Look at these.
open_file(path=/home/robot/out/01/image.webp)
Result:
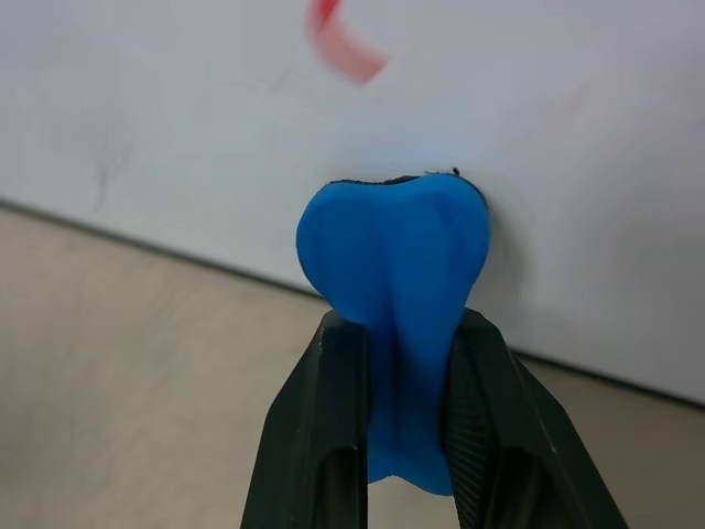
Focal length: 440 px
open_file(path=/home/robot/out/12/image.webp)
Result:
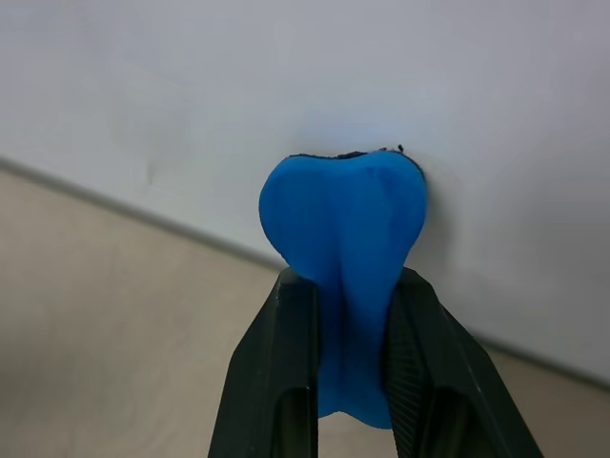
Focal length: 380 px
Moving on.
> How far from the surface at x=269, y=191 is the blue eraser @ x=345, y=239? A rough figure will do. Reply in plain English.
Straight-line distance, the blue eraser @ x=345, y=239 to the surface at x=269, y=191: 18 millimetres.
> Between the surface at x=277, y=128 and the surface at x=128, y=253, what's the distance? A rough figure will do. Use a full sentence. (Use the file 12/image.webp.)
A string stretched from the surface at x=277, y=128 to the surface at x=128, y=253 would measure 83 millimetres.
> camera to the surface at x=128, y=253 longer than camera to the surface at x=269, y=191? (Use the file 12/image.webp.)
Yes.
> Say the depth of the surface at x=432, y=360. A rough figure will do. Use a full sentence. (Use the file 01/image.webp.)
The scene depth at the surface at x=432, y=360 is 78 millimetres.
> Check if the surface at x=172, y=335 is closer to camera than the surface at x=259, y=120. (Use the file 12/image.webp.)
No.
